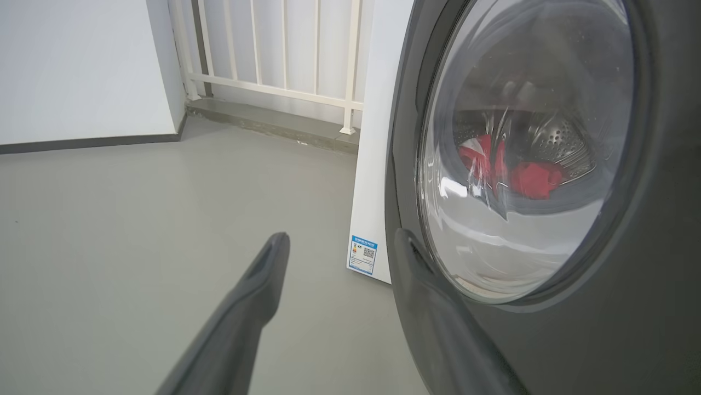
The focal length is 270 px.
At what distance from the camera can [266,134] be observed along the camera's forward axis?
1406 mm

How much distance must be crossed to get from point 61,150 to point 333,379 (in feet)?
4.738

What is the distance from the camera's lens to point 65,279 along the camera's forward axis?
56.6cm

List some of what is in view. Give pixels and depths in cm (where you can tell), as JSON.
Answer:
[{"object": "blue sticker", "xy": [364, 254], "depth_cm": 61.2}, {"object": "grey floor", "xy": [137, 247], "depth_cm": 67.0}, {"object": "door", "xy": [629, 329]}, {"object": "clothes", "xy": [534, 179]}]

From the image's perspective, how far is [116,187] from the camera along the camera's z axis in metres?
0.889

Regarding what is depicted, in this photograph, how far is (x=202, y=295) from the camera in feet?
1.875

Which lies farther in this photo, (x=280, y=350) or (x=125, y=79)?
(x=125, y=79)

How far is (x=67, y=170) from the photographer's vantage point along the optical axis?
0.951 metres

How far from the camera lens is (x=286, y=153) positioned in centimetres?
122.8

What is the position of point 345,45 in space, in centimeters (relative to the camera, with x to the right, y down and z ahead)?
(-1.7, -61.6, 111.9)

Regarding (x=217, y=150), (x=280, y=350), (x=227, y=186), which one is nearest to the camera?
(x=280, y=350)

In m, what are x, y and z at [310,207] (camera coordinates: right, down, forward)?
(-0.126, 0.049, 0.883)

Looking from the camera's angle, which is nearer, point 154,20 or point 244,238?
point 244,238

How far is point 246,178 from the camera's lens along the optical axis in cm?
101.4

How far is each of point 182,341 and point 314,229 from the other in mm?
405

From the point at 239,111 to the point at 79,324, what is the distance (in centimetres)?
120.6

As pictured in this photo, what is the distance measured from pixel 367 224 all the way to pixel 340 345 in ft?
0.778

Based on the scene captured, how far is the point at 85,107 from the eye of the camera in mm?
1102
